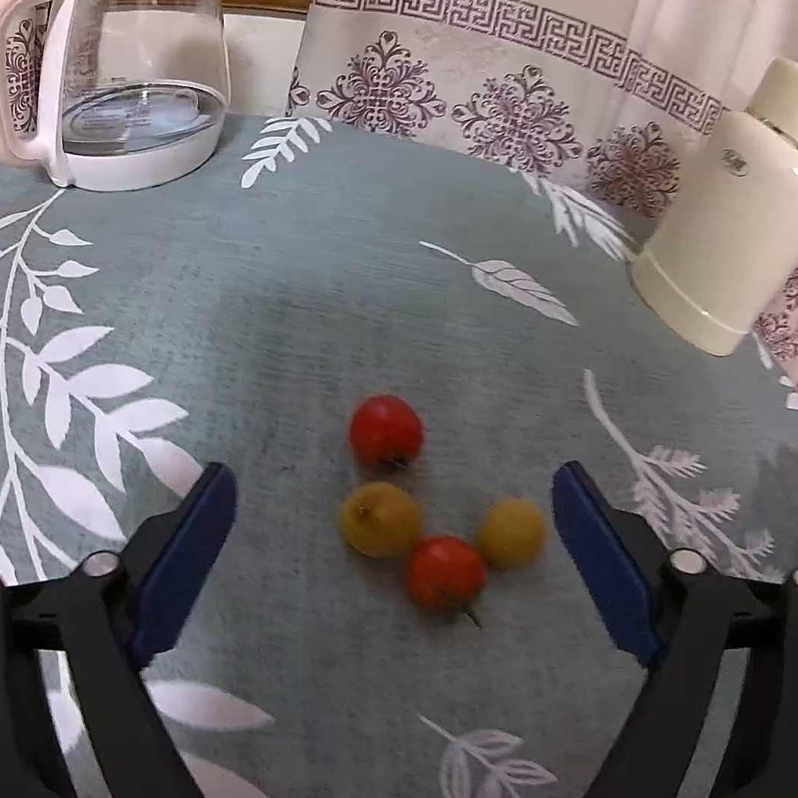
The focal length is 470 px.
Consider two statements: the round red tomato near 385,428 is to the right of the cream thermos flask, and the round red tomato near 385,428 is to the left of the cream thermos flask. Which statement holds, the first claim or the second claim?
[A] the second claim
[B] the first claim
[A]
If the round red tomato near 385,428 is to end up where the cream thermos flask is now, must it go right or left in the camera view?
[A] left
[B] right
[B]
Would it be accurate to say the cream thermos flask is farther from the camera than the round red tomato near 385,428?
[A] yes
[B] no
[A]
